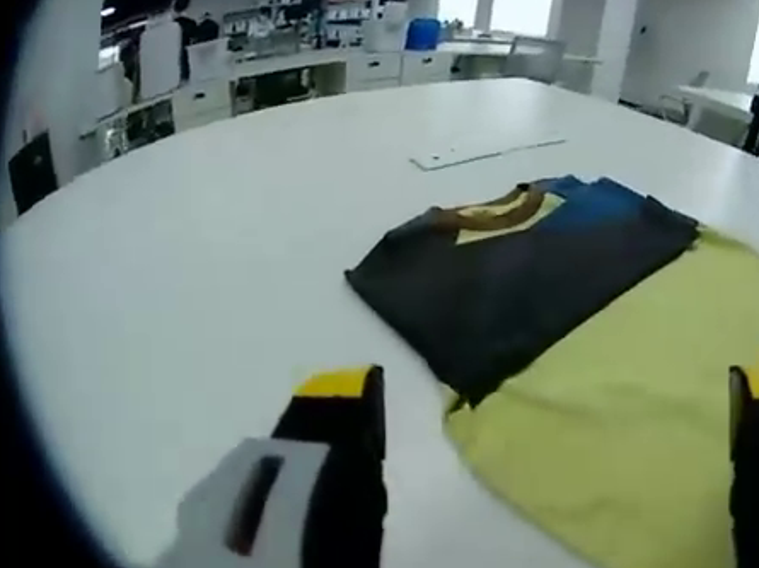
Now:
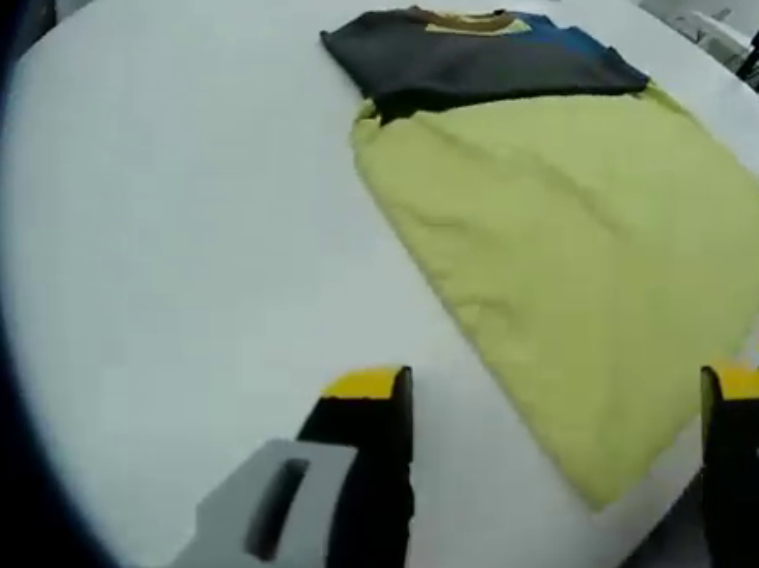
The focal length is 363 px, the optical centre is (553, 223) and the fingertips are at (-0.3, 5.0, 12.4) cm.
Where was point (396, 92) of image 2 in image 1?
[478, 371]
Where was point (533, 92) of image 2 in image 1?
[603, 301]
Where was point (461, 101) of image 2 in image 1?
[541, 348]
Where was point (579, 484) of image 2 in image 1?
out of view
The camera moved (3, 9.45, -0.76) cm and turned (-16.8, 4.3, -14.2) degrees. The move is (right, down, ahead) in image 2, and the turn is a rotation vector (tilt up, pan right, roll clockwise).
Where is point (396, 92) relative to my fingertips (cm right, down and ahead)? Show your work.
Match in image 1: (478, 371)
Lens distortion: too large to triangulate
Depth by eye: about 21.9 cm
Right of the camera: about -10.7 cm
Down from the camera: about -8.9 cm
Offset = (right, down, depth) - fingertips = (-10.7, -8.9, 21.9) - (-0.3, 5.0, 12.4) = (-10.4, -13.9, 9.5) cm
Is that point where the fingertips would close? no
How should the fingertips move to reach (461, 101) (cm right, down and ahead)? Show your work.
Match in image 1: (541, 348)
Lens distortion: too large to triangulate
Depth by eye: about 24.5 cm
Right of the camera: about -6.6 cm
Down from the camera: about -8.8 cm
Offset = (right, down, depth) - fingertips = (-6.6, -8.8, 24.5) - (-0.3, 5.0, 12.4) = (-6.3, -13.8, 12.1) cm
Is that point where the fingertips would close? no
